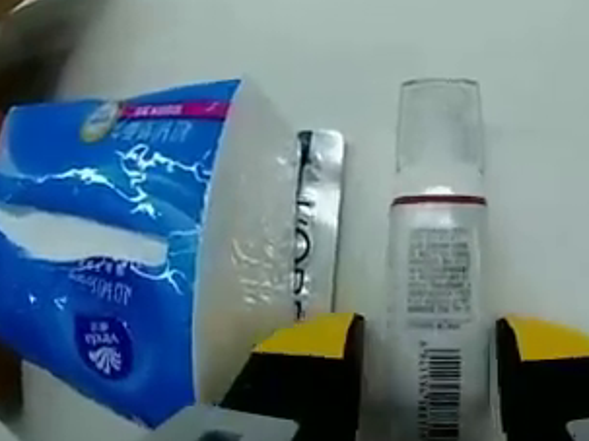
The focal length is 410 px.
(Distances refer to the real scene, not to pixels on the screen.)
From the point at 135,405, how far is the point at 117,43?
22.4 centimetres

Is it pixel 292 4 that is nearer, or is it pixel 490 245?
pixel 490 245

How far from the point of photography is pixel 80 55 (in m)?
0.246

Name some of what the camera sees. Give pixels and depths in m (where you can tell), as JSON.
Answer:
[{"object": "flat silver strip", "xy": [319, 224], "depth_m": 0.145}, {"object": "blue plastic-wrapped tissue pack", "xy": [125, 245]}, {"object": "white label", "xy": [434, 282], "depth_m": 0.093}]

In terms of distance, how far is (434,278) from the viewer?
0.093m

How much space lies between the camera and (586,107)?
128 millimetres

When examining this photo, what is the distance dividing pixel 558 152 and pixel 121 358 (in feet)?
0.518

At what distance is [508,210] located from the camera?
0.132 m

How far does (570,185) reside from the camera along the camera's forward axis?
12.5 cm

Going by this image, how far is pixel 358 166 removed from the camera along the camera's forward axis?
0.508 ft

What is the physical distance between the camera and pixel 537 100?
0.136 m

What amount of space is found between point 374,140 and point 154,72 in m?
0.133

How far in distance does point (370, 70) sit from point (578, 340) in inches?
5.24

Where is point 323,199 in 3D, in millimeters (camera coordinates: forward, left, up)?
(147, -11, 8)

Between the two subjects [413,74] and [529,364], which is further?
[413,74]

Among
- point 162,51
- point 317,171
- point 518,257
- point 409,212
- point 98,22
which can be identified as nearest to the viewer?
point 409,212

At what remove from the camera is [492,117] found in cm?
14.1

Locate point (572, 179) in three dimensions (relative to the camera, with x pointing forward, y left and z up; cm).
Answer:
(12.5, -10.1, 1.2)
